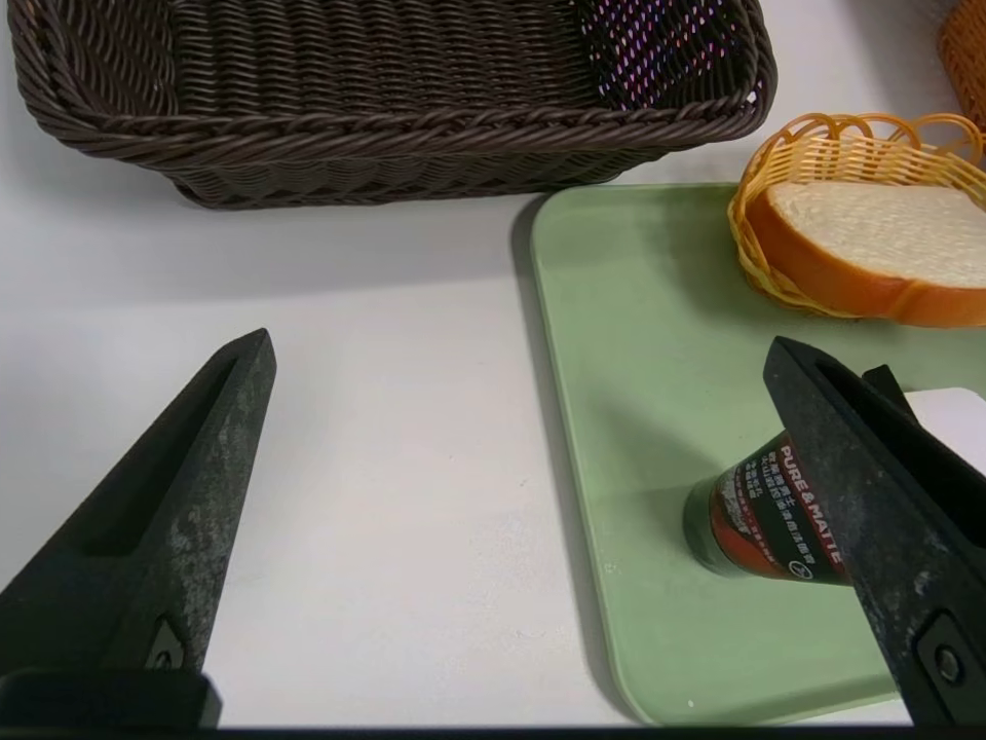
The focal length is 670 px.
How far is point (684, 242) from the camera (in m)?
0.37
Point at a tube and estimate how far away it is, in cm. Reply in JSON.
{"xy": [761, 510], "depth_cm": 25.8}
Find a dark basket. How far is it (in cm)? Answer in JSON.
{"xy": [385, 93], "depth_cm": 35.8}
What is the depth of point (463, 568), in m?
0.29
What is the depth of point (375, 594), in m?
0.28
